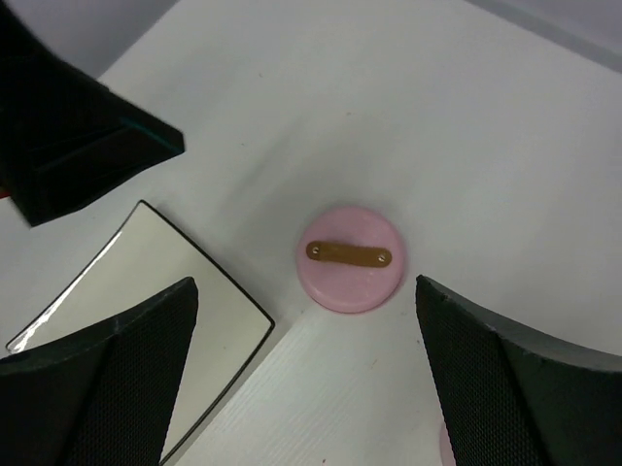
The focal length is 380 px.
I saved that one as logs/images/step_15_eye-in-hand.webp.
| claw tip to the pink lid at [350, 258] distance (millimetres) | 213 |
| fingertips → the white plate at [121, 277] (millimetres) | 336 |
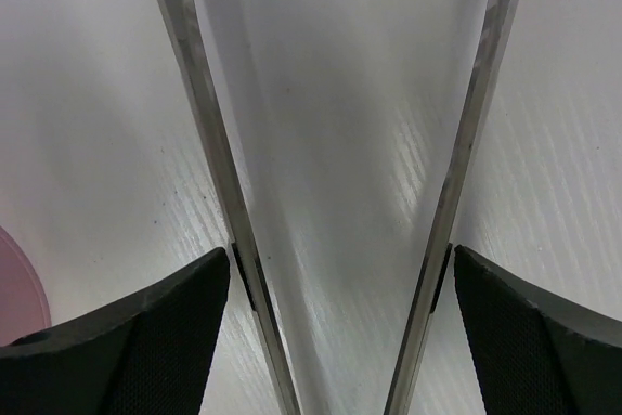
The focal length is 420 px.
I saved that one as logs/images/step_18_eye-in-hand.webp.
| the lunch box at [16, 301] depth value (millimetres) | 147 |
